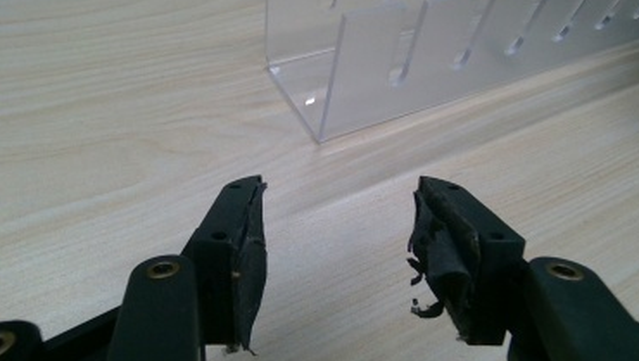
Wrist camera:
Camera-wise, the surface at (x=351, y=26) or the surface at (x=92, y=156), which is closer?
A) the surface at (x=351, y=26)
B) the surface at (x=92, y=156)

A

Determine whether the surface at (x=12, y=297) is positioned at a distance of less than 8.1 cm from the camera.
A) Yes
B) No

B

how far away is the surface at (x=556, y=282) from the camera in this shot
A) 4.0 cm
B) 6.6 cm
C) 2.4 cm

B

